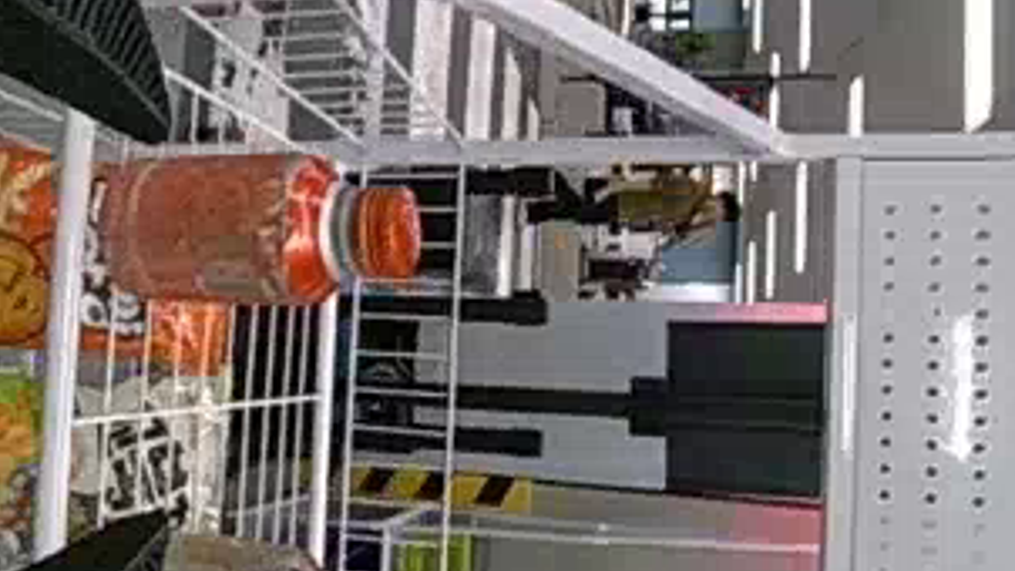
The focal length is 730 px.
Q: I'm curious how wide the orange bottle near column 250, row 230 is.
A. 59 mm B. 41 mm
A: A
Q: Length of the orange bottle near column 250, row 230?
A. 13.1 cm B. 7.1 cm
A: A
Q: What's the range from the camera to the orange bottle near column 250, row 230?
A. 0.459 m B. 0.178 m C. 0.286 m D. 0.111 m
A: C
